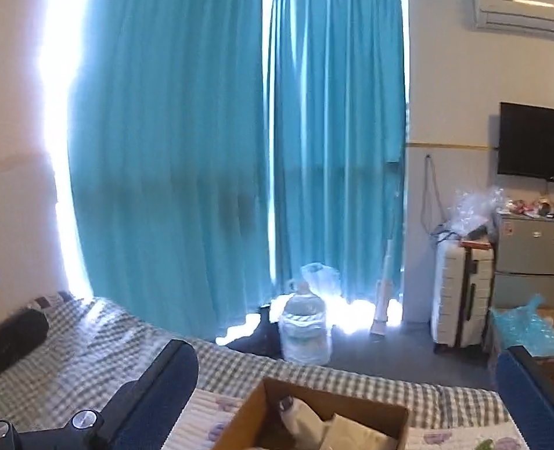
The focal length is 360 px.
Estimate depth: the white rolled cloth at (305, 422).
0.44 metres
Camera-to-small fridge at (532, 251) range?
1.48 metres
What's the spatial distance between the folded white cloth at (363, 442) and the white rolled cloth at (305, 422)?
0.08 metres
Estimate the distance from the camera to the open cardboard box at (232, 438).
0.42 metres
